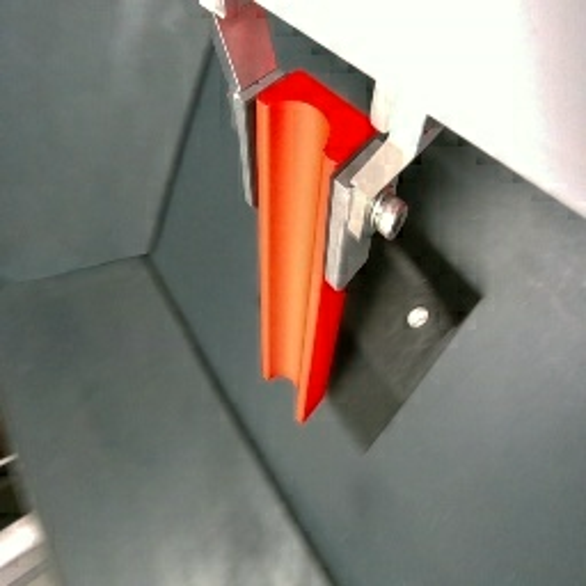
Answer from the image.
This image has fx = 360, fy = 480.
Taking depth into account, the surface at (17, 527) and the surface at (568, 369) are 20.4in apart.
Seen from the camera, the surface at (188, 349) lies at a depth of 15.8in.
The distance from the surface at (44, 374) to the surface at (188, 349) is 6.7in.
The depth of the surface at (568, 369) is 7.9in.
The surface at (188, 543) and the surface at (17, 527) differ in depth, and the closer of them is the surface at (188, 543).
